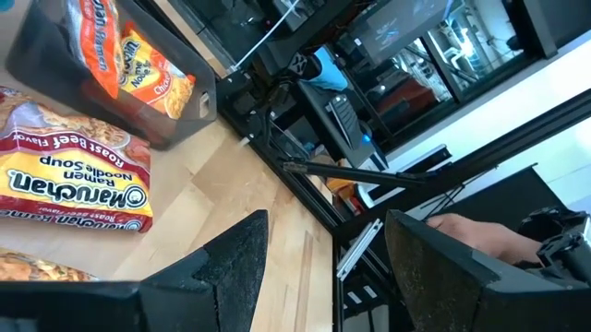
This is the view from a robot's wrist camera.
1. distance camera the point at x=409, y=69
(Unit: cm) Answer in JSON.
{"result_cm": 351.8}
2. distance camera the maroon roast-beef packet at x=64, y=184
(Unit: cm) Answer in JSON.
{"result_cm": 23.1}
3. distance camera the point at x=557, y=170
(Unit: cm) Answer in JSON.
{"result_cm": 275.6}
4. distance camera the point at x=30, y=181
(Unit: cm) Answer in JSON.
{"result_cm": 21.3}
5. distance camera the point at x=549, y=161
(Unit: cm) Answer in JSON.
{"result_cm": 279.4}
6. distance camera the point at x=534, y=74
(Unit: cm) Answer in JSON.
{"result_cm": 307.8}
